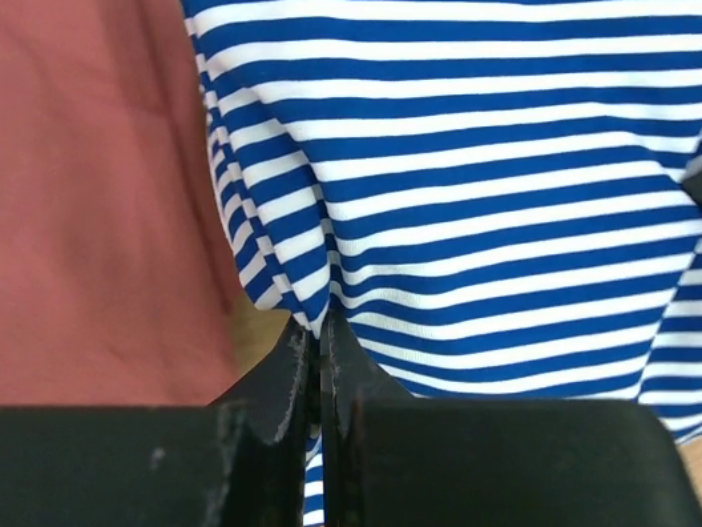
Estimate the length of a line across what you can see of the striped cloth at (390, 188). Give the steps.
Real size ≈ 13.4 cm
Edges: (217, 188), (680, 188)
Size in pixels = 680 - 217 = 463 px
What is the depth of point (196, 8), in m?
0.115
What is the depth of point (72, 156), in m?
0.198
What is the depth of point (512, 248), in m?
0.139
